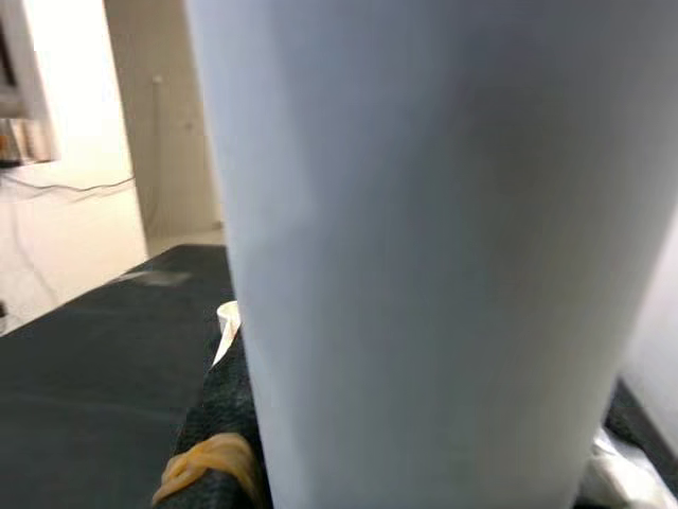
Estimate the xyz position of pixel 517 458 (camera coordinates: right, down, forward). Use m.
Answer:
(0.024, 0.028, 0.057)

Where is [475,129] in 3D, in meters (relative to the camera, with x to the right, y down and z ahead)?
(0.013, -0.012, 0.042)

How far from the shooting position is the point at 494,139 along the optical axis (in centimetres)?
4.2

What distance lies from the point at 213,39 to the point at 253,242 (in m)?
0.02

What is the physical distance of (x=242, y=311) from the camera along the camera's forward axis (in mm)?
62

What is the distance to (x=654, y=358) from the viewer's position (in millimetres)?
450

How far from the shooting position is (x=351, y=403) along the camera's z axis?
0.179 feet

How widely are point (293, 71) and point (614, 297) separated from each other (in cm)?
4.5

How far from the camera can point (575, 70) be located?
0.04 m

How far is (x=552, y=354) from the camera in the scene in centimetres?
5.1

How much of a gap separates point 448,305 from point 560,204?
0.052ft

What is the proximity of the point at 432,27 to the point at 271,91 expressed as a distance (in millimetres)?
17

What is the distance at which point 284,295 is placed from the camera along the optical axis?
0.05 m

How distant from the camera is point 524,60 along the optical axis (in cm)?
4.0

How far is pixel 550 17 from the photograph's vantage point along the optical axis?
3.8 cm

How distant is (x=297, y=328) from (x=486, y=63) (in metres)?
0.04

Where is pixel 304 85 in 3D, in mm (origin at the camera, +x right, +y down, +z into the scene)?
(-3, -17, 44)

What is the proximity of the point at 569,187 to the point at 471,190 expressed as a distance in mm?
10
